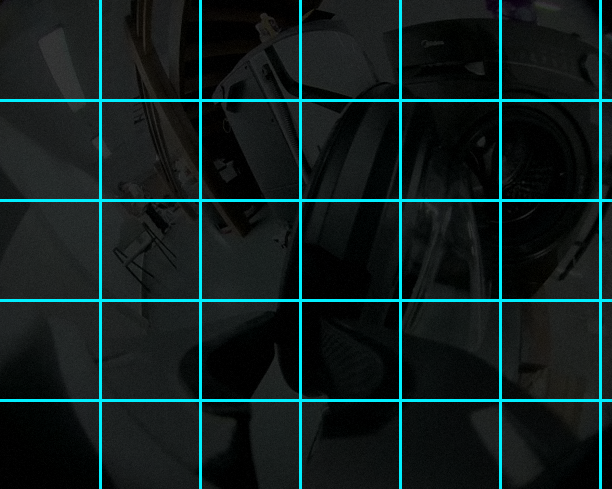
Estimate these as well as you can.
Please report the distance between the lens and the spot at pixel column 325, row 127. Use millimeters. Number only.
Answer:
509
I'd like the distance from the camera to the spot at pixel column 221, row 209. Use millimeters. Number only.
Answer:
1315
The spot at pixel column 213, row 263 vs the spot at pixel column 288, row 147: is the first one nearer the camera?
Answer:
no
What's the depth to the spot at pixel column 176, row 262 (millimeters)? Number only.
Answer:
1761
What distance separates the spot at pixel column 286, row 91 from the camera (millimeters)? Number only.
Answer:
449
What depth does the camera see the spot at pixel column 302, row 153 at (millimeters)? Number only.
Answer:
604
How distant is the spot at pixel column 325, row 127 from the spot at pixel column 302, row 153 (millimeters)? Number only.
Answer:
138
